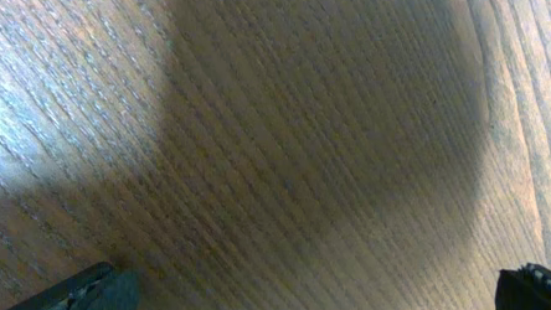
The point at (127, 135) appears at a camera distance of 0.102m.
The z-distance from the camera to the point at (287, 102) is 0.118m.
The z-distance from the camera to the point at (41, 86) is 0.094m.
Looking through the camera, the point at (312, 226) is about 0.126m away.
